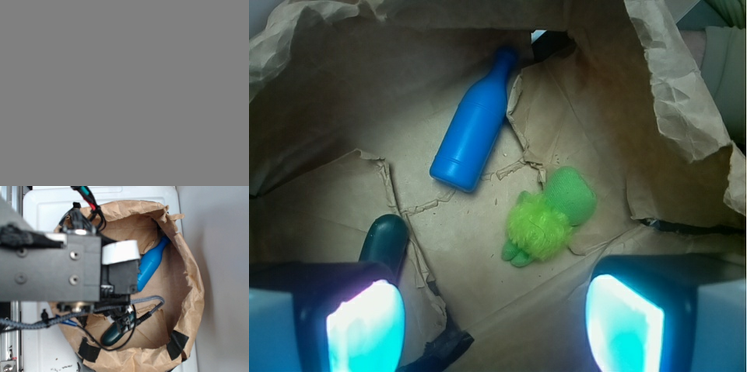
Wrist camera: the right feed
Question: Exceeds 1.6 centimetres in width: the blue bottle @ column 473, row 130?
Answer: Yes.

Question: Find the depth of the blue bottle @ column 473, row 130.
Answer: 17.1 centimetres.

